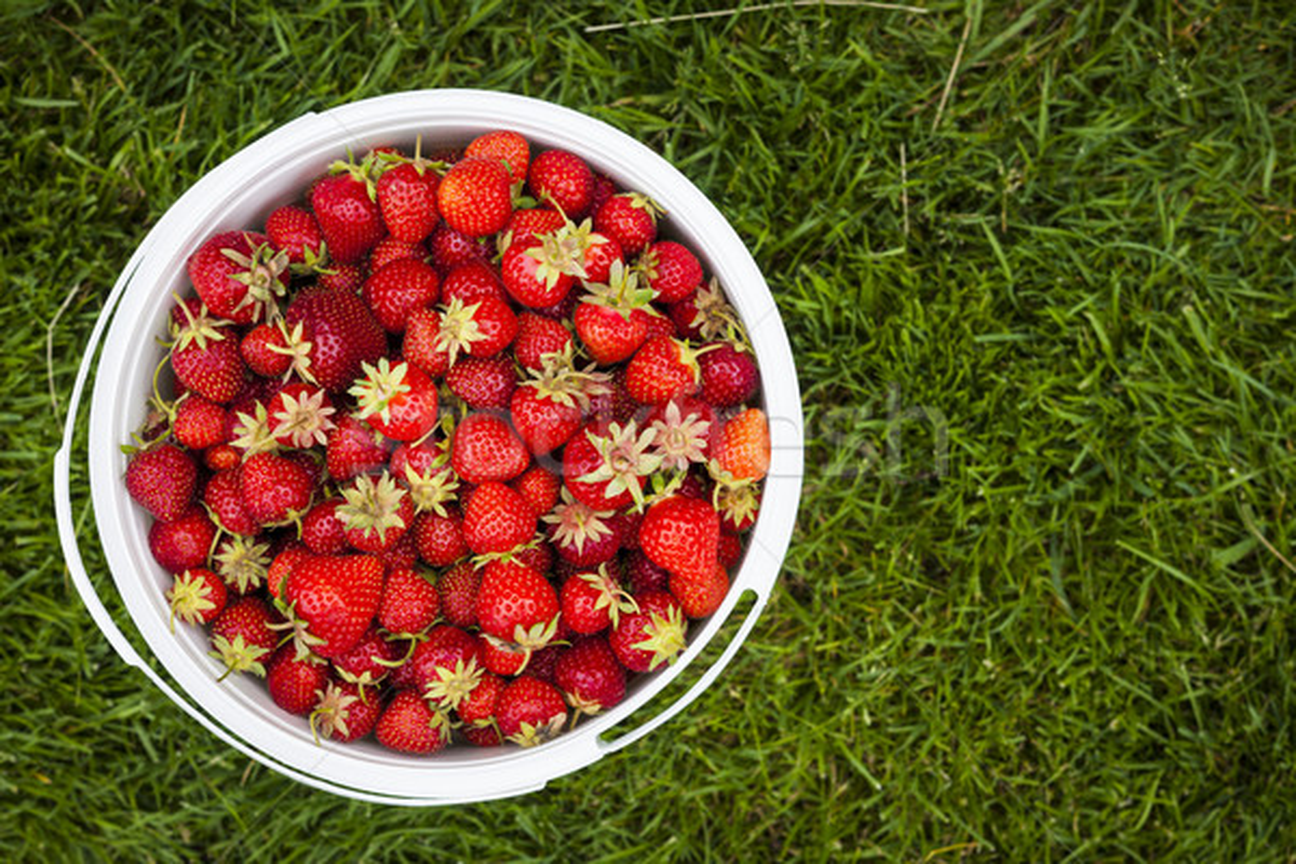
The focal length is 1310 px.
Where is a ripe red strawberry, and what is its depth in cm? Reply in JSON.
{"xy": [238, 275], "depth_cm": 45.0}
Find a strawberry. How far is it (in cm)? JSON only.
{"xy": [333, 601], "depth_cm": 44.6}
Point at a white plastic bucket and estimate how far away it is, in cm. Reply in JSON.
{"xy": [132, 383], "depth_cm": 46.7}
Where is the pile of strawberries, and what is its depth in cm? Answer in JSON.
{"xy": [450, 446], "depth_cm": 45.7}
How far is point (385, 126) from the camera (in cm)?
47.7
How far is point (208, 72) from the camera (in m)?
0.571
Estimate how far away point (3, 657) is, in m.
0.568
